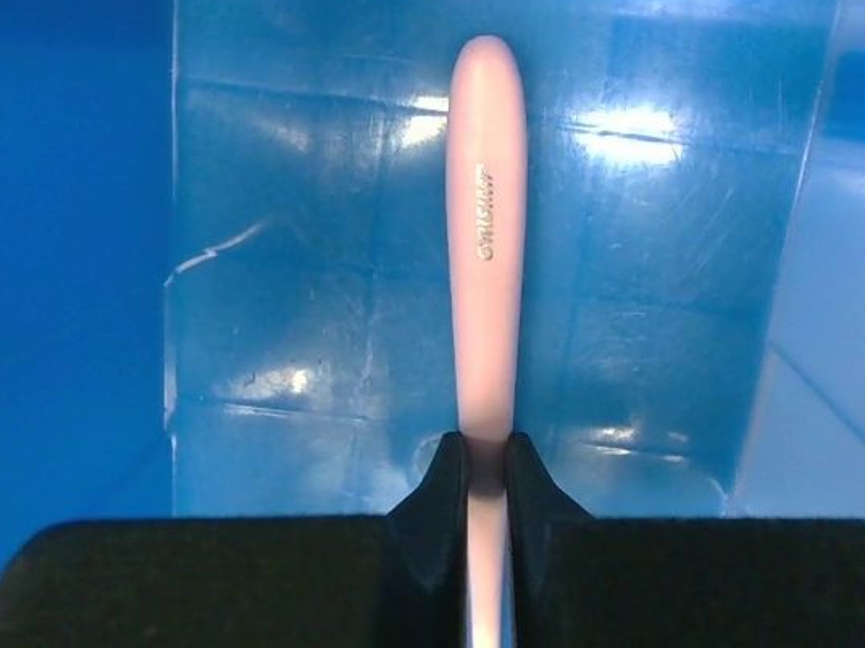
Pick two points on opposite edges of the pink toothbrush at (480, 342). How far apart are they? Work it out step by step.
Physical size ≈ 1.2 cm
Edge pixels: (454, 342), (517, 342)
Size in pixels = 517 - 454 = 63 px
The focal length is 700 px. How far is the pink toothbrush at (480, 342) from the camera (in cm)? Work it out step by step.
Depth = focal length · physical size / size in pixels = 700 · 1.2 / 63 = 13.3 cm
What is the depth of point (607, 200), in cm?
14.0
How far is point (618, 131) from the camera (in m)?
0.136
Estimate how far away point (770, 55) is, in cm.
13.2
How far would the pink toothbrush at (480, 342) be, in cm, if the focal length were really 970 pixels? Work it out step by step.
Depth = focal length · physical size / size in pixels = 970 · 1.2 / 63 = 18.5 cm
